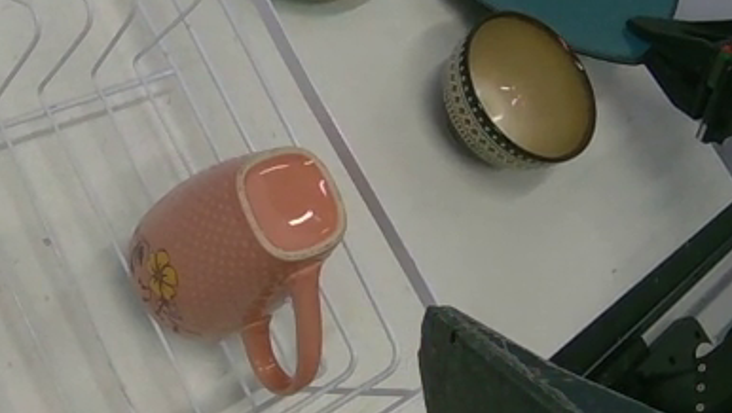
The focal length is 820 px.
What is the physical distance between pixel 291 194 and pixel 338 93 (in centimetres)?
22.6

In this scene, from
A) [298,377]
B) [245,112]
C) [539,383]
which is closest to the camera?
[539,383]

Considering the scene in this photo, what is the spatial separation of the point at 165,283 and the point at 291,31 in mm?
241

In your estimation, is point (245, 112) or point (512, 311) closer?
point (245, 112)

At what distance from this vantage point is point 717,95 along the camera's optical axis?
2.016 feet

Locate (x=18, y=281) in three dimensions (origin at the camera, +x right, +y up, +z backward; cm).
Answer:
(-18.0, -3.9, -40.3)

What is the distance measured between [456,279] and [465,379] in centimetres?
44.7

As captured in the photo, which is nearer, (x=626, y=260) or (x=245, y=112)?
(x=245, y=112)

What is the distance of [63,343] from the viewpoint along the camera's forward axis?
0.41 meters

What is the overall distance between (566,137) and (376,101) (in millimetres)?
133

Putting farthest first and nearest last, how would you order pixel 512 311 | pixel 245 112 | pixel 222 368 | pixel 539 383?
1. pixel 512 311
2. pixel 245 112
3. pixel 222 368
4. pixel 539 383

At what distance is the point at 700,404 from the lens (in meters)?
0.56

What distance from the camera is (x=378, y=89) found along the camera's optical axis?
0.59m

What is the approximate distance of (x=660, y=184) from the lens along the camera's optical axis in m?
0.73

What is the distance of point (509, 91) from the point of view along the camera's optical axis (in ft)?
2.03

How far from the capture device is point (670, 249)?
70.7 cm

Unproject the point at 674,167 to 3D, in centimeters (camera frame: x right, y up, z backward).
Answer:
(25.1, 3.2, -74.5)

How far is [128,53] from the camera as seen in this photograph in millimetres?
484

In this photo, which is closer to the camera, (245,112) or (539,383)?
(539,383)

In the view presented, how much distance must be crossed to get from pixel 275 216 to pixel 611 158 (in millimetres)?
427

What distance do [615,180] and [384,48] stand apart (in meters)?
0.22

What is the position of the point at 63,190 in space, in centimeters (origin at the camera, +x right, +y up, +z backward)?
(-16.6, 0.9, -43.2)

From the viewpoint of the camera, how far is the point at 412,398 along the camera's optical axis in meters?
0.52
